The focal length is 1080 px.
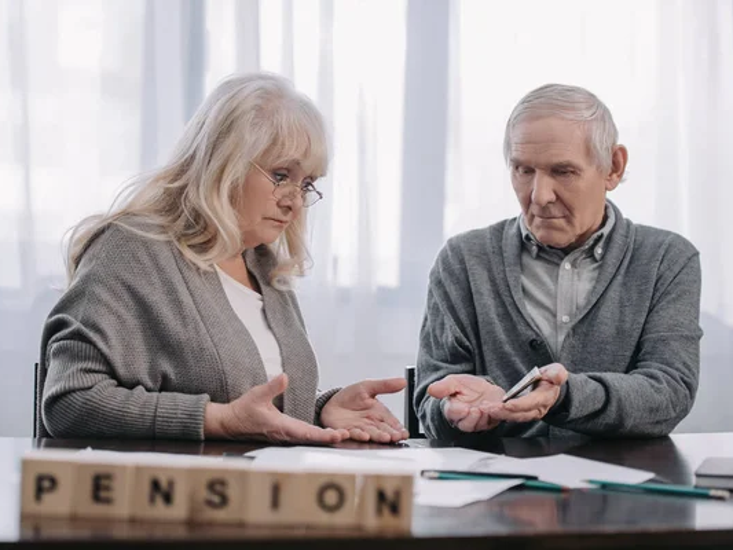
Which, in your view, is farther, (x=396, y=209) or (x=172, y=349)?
(x=396, y=209)

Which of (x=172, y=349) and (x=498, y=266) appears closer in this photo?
(x=172, y=349)

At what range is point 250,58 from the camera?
3.15 metres

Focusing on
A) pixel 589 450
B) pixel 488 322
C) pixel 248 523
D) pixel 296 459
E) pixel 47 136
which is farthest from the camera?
pixel 47 136

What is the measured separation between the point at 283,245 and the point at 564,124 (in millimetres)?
590

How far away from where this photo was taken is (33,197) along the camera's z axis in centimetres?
296

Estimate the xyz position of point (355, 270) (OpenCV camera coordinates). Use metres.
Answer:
(-0.03, -0.01, 3.27)

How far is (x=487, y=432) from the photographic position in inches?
79.7

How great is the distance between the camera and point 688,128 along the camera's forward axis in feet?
12.0

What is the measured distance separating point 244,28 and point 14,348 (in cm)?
113

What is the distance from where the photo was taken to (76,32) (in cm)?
301

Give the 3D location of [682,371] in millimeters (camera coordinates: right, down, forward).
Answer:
(586, 180, 2010)

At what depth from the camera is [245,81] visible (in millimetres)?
1953

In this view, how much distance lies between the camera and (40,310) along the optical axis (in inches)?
118

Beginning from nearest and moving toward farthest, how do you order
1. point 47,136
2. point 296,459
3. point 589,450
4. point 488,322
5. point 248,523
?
point 248,523, point 296,459, point 589,450, point 488,322, point 47,136

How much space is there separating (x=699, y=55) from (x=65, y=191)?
2158 millimetres

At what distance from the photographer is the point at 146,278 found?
1.75 m

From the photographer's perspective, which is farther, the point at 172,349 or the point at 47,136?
the point at 47,136

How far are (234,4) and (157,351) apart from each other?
170 centimetres

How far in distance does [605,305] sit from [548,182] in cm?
27

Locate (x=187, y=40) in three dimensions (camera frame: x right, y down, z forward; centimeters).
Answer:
(-52, -68, 313)

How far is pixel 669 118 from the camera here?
3.65 m

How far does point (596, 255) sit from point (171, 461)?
1.36m
